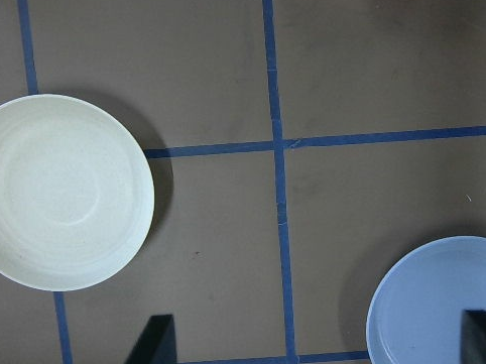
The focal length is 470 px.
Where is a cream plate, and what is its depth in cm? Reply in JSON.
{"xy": [54, 197], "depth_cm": 48.6}
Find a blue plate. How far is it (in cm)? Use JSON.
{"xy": [454, 274], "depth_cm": 50.3}
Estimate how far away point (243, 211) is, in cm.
49.6
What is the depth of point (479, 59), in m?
0.479
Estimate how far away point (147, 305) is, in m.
0.506
